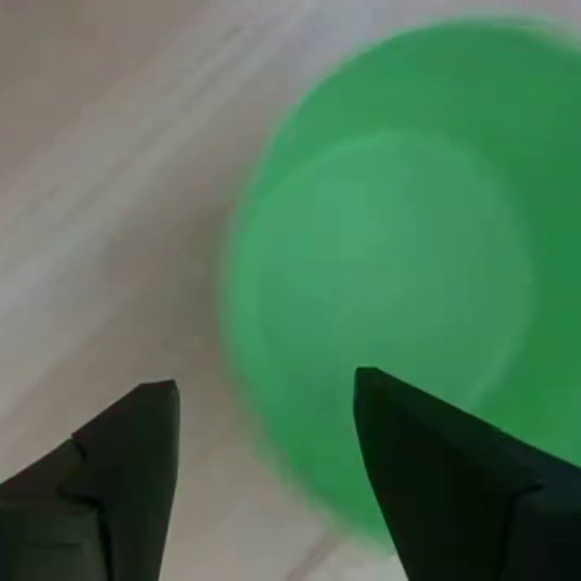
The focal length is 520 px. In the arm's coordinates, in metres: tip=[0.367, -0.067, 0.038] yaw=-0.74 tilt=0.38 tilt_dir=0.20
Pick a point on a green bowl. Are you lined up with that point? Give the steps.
Green bowl: at (465, 242)
Where the gripper would land: (216, 356)
Gap right in the image: about 0.072 m
Gap up in the image: about 0.032 m
Image right, in the arm's axes = (cos(yaw), sin(yaw)) = (cos(-0.74), sin(-0.74)) = (0.738, -0.674)
Image up, in the arm's axes = (-sin(yaw), cos(yaw)) = (0.674, 0.738)
Move = gap right * image right + gap up * image up = 0.072 * (0.738, -0.674) + 0.032 * (0.674, 0.738) = (0.075, -0.025) m
New position = tip + move = (0.367, -0.067) + (0.075, -0.025) = (0.442, -0.092) m
Length of the move = sqrt(0.075^2 + (-0.025)^2) = 0.079 m
Lined up (within 0.02 m)? 0.079 >= 0.02, so no
